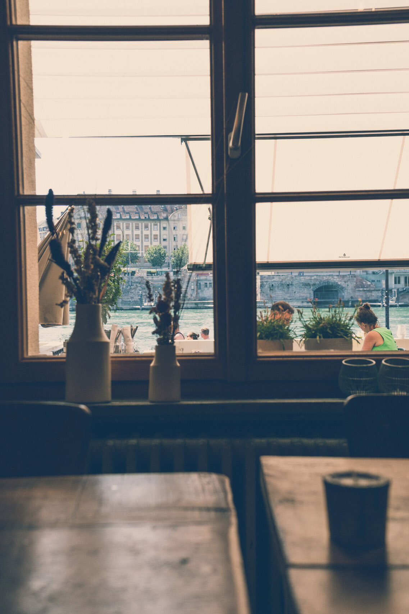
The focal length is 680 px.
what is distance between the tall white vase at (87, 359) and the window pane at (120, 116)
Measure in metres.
0.72m
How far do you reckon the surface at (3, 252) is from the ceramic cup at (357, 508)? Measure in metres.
1.00m
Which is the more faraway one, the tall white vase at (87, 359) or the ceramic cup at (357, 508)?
the tall white vase
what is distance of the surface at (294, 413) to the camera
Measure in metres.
1.40m
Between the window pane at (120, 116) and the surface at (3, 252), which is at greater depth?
the window pane at (120, 116)
